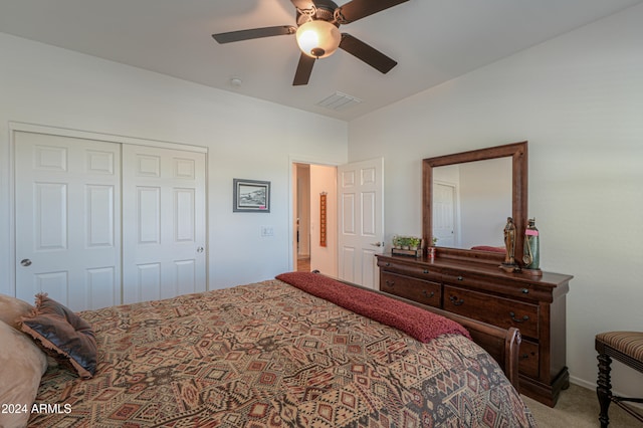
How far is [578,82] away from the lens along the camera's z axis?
7.32 ft

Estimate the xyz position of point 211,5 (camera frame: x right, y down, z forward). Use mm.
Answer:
(-785, -1487, 1978)

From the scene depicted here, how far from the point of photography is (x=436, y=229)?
323 centimetres

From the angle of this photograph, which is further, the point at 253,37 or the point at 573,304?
the point at 573,304

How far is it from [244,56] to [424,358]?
281 centimetres

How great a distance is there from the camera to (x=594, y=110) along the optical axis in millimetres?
2162

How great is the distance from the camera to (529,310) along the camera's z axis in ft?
6.80

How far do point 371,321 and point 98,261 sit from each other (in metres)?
2.69

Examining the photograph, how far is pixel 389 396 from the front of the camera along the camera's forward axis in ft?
3.17

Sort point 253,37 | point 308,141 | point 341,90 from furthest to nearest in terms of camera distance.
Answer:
point 308,141, point 341,90, point 253,37

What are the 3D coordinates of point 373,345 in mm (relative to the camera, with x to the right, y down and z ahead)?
(232, 588, 1243)

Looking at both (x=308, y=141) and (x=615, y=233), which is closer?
(x=615, y=233)

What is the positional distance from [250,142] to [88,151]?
64.3 inches

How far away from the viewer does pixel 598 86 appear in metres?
2.15

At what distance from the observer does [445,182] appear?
316cm

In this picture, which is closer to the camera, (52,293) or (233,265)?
(52,293)

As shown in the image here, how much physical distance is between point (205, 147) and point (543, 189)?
11.2 ft

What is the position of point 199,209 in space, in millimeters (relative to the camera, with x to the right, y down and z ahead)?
(-1416, -52, 3217)

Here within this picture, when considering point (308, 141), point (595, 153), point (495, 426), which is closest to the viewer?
point (495, 426)

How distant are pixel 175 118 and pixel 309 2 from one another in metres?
2.14

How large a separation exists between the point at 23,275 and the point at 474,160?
14.1 feet

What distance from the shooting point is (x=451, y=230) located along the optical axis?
3076mm

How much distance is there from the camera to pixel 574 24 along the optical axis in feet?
7.14
